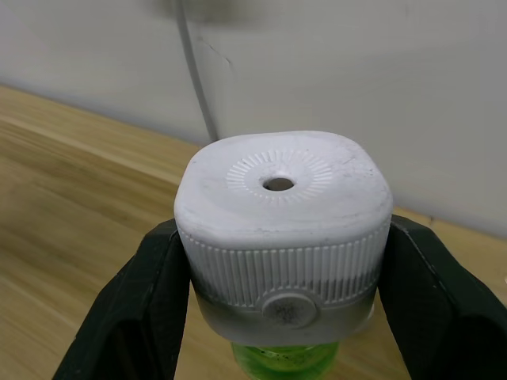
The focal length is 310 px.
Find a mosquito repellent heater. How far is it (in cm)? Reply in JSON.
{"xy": [284, 229], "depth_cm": 6.6}
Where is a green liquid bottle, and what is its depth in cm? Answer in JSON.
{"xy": [284, 360], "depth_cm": 9.1}
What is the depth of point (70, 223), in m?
0.258
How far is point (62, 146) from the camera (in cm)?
32.6
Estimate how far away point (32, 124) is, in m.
0.359
